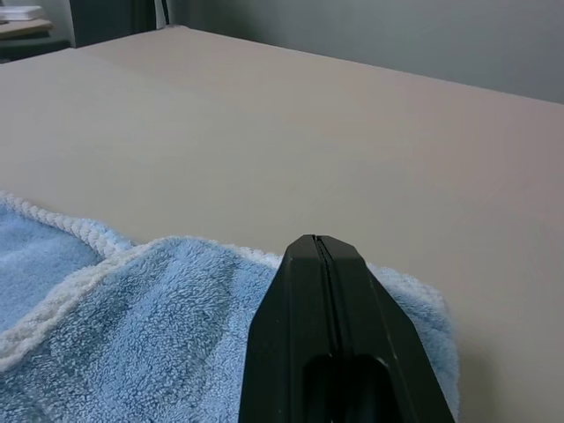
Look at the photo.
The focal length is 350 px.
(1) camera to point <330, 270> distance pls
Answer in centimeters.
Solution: 7.3 centimeters
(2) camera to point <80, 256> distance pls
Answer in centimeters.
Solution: 14.7 centimeters
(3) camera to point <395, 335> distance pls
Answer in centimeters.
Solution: 6.2 centimeters
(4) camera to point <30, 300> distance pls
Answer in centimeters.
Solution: 13.2 centimeters
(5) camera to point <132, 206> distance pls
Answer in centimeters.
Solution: 20.4 centimeters
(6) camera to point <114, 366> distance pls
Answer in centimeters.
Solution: 8.5 centimeters
